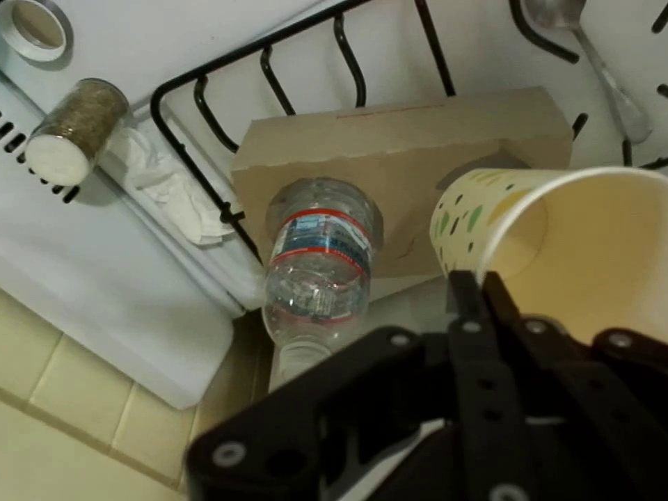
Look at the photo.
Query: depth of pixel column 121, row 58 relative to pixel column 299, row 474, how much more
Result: By about 32.3 centimeters.
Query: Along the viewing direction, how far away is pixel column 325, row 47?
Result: Roughly 38.8 centimeters.
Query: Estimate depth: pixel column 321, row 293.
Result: 27.5 centimeters from the camera.
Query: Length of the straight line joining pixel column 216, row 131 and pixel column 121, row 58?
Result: About 9.2 centimeters.
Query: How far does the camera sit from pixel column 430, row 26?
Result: Around 35.8 centimeters.
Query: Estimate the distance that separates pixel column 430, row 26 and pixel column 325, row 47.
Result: Around 8.0 centimeters.
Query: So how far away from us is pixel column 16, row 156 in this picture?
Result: 41.9 centimeters from the camera.
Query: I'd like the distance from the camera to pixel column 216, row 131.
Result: 40.3 centimeters.
